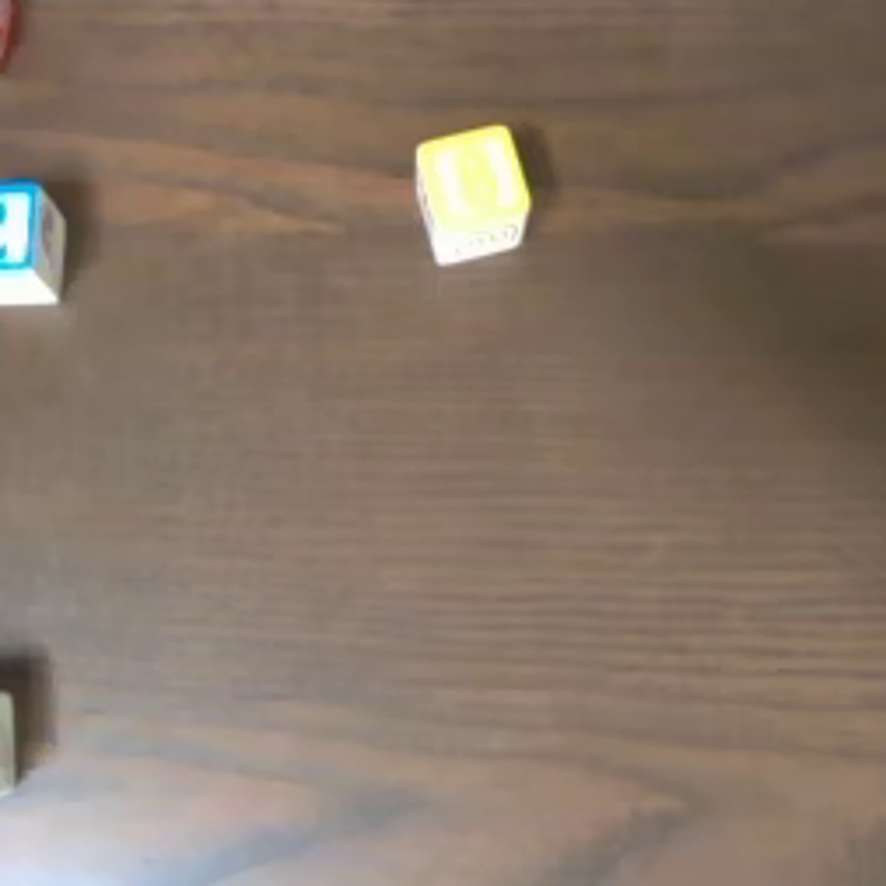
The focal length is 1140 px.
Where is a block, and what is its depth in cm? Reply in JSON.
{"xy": [474, 197], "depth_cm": 35.2}
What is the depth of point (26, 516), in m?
0.362
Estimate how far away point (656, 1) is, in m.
0.398
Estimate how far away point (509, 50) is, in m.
0.396
